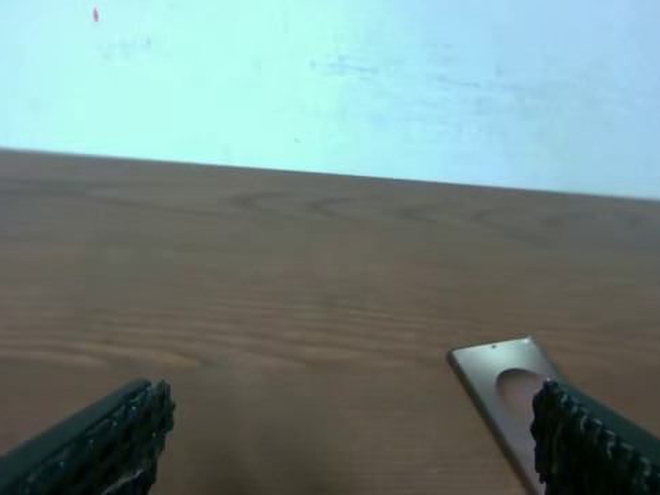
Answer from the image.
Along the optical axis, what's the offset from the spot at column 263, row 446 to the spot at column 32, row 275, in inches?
4.2
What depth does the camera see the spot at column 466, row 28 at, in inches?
21.0
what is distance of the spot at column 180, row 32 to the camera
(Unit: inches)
20.5
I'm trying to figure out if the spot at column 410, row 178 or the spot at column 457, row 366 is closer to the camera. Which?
spot at column 457, row 366
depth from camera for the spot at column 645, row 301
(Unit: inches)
17.3
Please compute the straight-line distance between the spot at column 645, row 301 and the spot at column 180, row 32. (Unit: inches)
23.1
